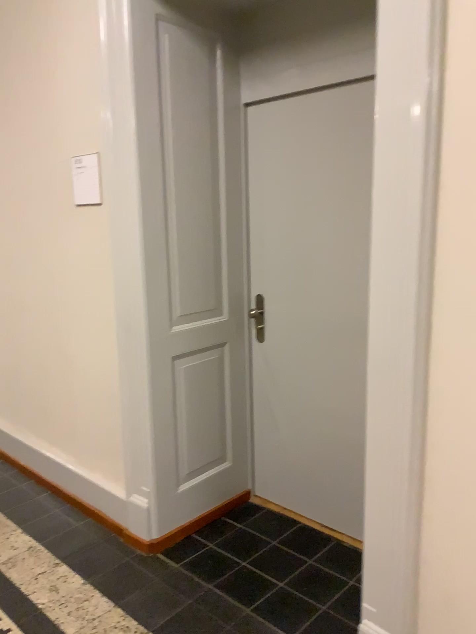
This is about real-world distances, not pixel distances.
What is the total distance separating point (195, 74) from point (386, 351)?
154 centimetres

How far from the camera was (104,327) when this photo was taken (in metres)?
2.40

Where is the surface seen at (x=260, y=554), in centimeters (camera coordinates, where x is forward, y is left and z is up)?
(228, -10, -106)

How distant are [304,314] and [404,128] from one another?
4.02 feet

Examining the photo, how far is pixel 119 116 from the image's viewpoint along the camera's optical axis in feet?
6.90

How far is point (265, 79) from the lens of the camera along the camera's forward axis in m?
2.35

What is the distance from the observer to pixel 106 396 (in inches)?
97.0

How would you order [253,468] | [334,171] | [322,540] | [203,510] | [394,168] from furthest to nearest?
[253,468] > [203,510] > [322,540] > [334,171] > [394,168]

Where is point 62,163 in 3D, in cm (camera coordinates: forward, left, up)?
(246, 82, 69)

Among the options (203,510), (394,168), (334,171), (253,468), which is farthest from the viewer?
(253,468)

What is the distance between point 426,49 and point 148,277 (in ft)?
4.29

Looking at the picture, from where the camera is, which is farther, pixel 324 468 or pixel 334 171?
pixel 324 468

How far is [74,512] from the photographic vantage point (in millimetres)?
2648

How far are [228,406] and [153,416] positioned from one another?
454mm

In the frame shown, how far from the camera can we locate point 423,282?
1.34 meters

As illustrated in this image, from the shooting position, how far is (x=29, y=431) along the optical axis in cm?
314

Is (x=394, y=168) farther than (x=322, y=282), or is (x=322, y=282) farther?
(x=322, y=282)

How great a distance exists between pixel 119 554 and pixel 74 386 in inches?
32.8

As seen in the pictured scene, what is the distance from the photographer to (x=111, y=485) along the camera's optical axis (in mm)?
2551

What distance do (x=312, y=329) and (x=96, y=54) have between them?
4.88 ft

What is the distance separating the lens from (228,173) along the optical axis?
8.07ft

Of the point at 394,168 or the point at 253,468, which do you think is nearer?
the point at 394,168

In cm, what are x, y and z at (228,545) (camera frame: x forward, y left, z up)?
(237, 4, -106)
